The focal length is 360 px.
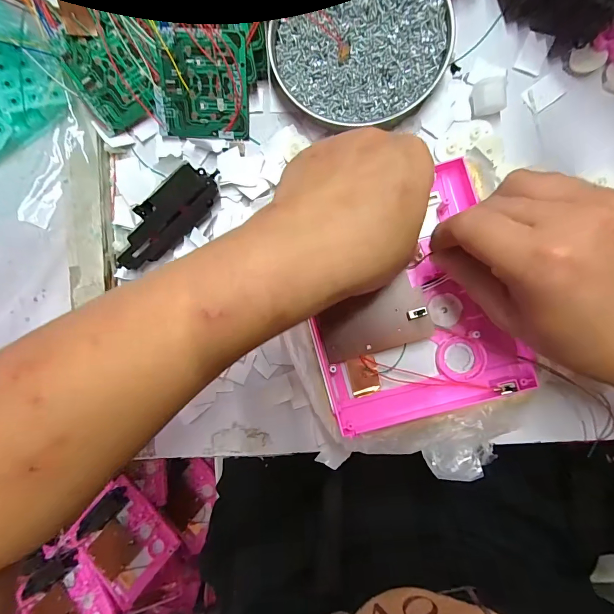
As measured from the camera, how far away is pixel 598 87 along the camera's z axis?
276 mm

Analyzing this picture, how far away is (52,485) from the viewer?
134mm

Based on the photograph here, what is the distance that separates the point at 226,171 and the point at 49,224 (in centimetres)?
15.4

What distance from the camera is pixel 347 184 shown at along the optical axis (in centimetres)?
15.8

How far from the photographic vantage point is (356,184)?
0.516 feet

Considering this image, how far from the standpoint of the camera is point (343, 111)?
0.284 m

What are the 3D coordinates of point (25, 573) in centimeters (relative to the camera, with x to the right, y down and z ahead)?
(-51.2, 48.3, 64.9)

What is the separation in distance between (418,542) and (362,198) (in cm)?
25.5

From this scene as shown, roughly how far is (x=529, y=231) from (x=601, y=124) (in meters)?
0.207

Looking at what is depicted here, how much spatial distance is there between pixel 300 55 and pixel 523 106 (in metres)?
0.181

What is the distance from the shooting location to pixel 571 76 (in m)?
0.278

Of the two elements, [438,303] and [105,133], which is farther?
[105,133]

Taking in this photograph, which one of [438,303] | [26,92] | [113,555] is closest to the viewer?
[438,303]

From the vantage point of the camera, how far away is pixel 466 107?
0.930ft

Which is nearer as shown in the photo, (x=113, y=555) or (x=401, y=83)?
(x=401, y=83)

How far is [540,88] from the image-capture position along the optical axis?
280mm

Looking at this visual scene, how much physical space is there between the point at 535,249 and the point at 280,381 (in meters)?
0.201

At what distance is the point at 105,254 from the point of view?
0.296 meters

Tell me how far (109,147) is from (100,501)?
2.010 feet

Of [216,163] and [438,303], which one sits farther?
[216,163]

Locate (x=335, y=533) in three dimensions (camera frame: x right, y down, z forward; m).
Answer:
(0.024, 0.187, 0.295)

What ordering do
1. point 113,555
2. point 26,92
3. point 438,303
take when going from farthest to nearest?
point 113,555 → point 26,92 → point 438,303

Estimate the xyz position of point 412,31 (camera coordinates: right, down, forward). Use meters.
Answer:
(0.081, -0.211, 0.274)
